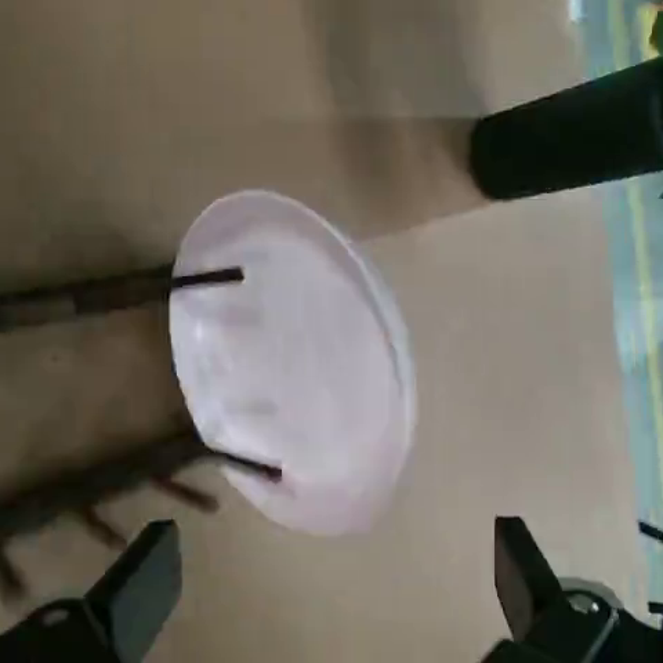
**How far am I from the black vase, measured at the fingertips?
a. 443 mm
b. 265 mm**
a

